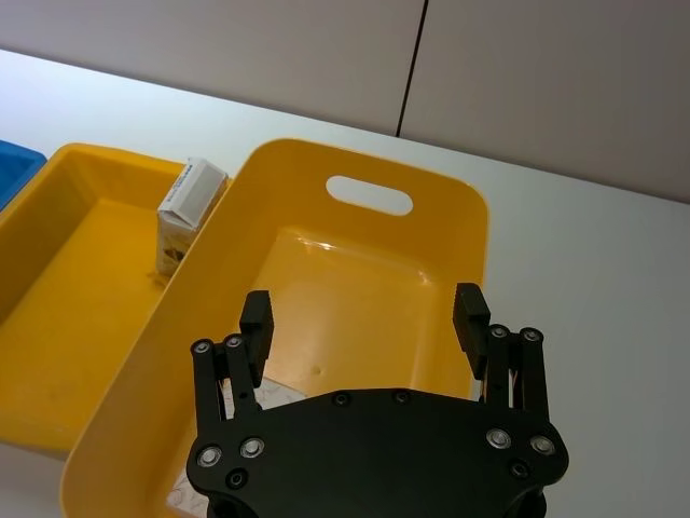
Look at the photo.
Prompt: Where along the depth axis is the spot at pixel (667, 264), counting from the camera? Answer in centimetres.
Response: Approx. 46.2 centimetres.

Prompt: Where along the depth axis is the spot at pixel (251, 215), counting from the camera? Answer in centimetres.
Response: Approx. 37.1 centimetres.

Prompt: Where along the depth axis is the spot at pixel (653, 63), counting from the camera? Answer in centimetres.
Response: Approx. 38.0 centimetres.

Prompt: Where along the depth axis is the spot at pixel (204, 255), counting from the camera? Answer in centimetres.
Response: Approx. 31.2 centimetres.

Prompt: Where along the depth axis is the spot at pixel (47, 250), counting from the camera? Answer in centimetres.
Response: Approx. 39.7 centimetres.

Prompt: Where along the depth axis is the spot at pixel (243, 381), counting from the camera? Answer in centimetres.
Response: Approx. 14.4 centimetres.

